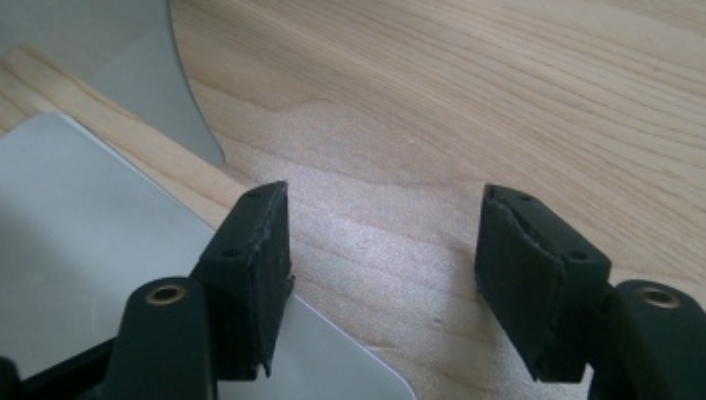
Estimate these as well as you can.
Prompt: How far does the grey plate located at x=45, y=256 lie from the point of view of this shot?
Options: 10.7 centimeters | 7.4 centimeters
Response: 10.7 centimeters

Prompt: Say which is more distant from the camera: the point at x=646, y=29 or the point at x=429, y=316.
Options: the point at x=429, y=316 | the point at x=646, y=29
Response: the point at x=646, y=29

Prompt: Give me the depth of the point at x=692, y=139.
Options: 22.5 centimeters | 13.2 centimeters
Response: 13.2 centimeters

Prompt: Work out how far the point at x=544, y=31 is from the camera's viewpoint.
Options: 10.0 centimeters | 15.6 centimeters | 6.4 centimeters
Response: 15.6 centimeters

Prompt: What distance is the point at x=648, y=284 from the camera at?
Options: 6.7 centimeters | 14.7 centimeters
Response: 6.7 centimeters

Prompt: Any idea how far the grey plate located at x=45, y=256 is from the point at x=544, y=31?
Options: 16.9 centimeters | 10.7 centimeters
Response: 16.9 centimeters

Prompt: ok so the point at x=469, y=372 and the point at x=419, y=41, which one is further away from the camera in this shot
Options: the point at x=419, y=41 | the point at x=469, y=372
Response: the point at x=419, y=41

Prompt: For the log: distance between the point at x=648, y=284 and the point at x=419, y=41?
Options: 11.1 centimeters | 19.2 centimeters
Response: 11.1 centimeters

